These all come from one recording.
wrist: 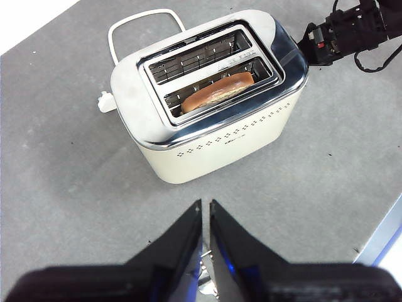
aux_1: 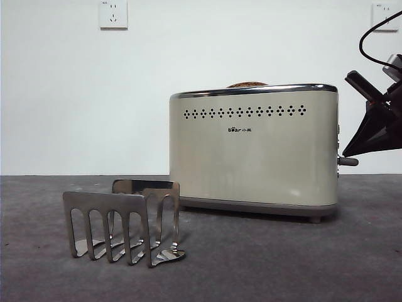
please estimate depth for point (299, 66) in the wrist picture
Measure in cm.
37.2 cm
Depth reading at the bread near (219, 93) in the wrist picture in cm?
35.6 cm
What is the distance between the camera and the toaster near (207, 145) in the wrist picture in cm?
37.5 cm
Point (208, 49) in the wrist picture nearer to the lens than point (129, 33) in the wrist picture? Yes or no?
yes
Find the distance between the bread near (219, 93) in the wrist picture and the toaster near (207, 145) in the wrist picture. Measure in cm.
6.9 cm
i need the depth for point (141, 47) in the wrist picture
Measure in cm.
61.5 cm
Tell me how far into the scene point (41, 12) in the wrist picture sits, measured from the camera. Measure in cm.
63.5 cm
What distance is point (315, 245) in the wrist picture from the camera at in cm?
45.7 cm
